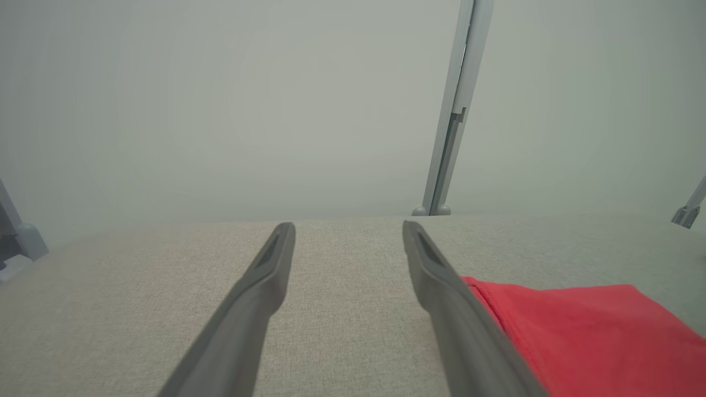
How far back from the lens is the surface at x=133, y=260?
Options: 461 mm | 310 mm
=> 310 mm
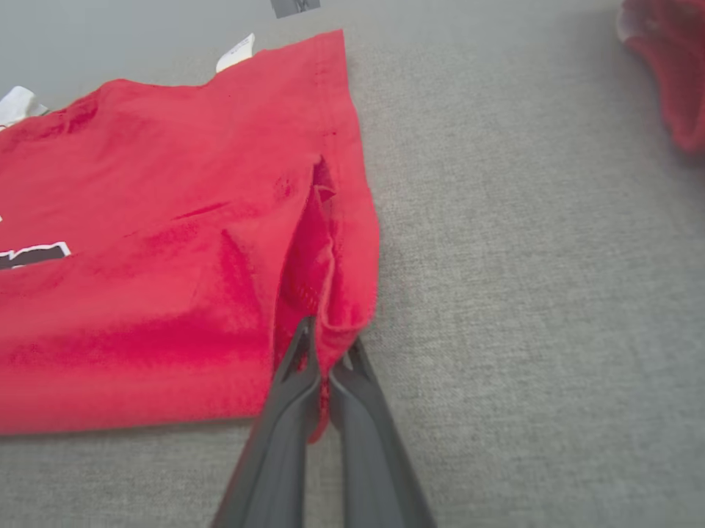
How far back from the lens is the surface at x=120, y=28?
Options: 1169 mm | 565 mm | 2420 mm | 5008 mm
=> 565 mm
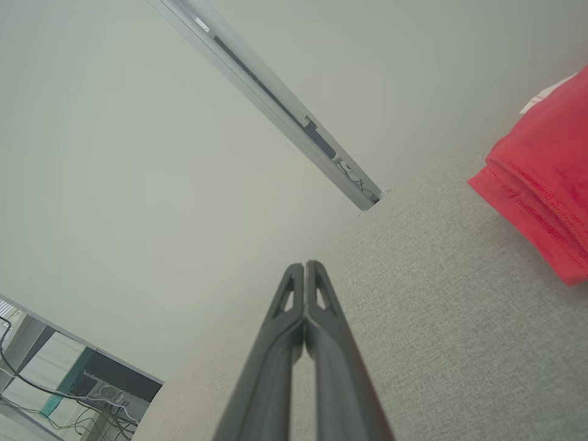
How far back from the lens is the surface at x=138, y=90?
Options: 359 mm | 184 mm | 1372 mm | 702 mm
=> 702 mm
